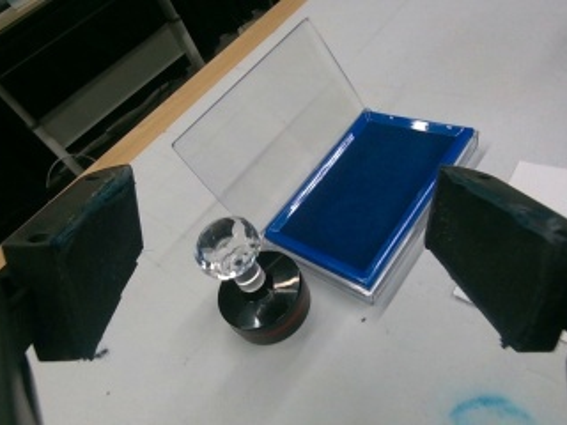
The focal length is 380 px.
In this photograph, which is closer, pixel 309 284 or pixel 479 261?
pixel 479 261

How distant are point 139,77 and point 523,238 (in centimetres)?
184.3

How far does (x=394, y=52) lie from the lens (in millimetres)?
372

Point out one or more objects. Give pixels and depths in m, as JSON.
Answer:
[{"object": "stamp", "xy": [254, 282], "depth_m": 0.207}]

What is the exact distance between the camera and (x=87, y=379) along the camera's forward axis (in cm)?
24.7

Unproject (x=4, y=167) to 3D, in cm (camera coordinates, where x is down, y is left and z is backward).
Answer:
(-17.9, 110.6, -144.9)

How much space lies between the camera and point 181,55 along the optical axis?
1.77m

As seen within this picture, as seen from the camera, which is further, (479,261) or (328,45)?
(328,45)

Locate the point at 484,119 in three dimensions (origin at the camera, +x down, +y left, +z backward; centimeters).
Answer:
(-6.6, -14.2, -27.9)

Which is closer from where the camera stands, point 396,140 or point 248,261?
point 248,261

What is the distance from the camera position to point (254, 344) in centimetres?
22.5

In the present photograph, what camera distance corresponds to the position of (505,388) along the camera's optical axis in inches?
6.84

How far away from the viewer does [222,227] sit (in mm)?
194

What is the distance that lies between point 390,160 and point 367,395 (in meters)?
0.15

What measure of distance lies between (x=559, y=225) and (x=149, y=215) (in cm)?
31.5

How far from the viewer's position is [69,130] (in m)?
1.54

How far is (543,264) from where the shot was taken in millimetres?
72

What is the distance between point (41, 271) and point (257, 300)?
0.16 meters
